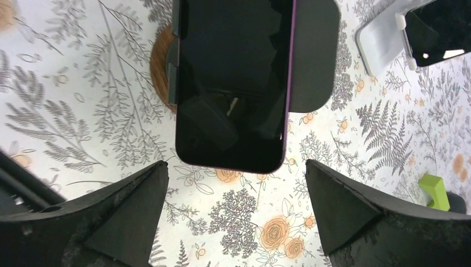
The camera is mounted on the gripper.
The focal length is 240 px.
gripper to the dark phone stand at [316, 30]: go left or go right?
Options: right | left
right
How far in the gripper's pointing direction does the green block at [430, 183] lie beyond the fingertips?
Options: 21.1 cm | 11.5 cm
11.5 cm
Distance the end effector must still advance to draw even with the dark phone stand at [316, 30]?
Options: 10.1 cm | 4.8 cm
4.8 cm
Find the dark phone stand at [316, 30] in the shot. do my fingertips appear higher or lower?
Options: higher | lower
lower
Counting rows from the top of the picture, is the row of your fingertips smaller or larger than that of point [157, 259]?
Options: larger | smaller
smaller
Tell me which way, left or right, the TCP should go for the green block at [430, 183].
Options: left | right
right
